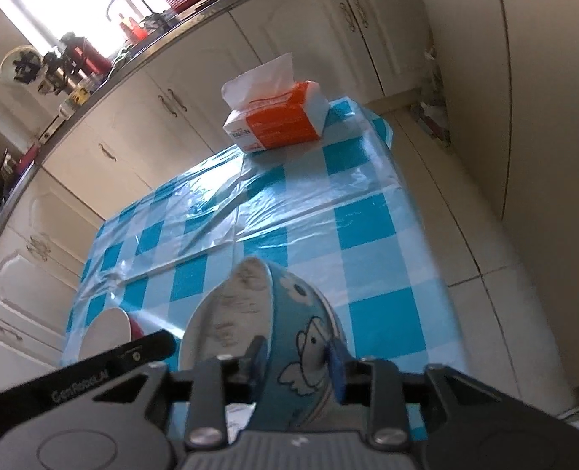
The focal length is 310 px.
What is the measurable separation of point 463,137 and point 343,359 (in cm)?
91.9

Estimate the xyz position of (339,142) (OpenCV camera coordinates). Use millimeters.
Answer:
(60, -115, 375)

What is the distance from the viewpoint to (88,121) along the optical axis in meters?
1.07

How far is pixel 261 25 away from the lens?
3.011 ft

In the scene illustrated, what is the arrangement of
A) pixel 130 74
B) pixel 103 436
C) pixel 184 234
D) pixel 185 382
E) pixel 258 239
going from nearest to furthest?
pixel 103 436 < pixel 185 382 < pixel 258 239 < pixel 184 234 < pixel 130 74

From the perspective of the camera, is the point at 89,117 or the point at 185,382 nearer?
the point at 185,382

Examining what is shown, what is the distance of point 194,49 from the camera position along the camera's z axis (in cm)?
95.2

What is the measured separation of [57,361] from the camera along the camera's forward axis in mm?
967

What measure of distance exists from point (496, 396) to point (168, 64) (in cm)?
124.4

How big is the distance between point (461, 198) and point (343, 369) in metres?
0.91

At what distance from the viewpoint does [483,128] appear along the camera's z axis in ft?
2.06

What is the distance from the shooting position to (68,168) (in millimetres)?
1214

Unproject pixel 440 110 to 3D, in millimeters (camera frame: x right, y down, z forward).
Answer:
(499, -437, 920)

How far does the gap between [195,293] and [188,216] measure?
13.9cm

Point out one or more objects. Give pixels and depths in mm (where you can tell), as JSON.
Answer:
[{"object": "red-emblem bowl", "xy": [107, 329], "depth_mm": 295}, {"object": "blue cartoon bowl", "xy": [267, 325]}]

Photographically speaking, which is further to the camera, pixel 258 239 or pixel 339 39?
pixel 339 39

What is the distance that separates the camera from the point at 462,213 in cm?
81.0

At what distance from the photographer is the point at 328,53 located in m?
1.02
